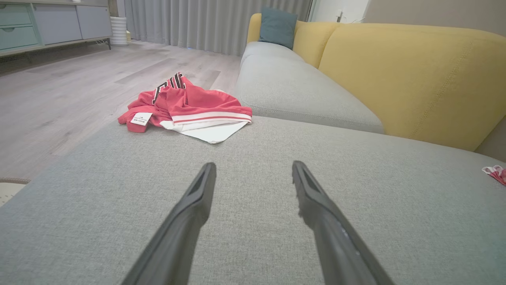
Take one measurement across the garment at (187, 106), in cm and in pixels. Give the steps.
Actual size ~ 22.5 cm
Edge pixels: (137, 99), (251, 116)
Apparent size = sqrt((251 - 137)**2 + (116 - 99)**2) = 115 px
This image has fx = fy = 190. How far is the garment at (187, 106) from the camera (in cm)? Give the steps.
Depth = focal length * actual size / apparent size = 190 * 22.5 / 115 = 37.2 cm
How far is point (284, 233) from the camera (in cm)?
20.8
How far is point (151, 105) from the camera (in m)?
0.371
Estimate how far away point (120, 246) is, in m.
0.177
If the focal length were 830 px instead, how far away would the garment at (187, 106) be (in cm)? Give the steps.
Depth = focal length * actual size / apparent size = 830 * 22.5 / 115 = 162.4 cm
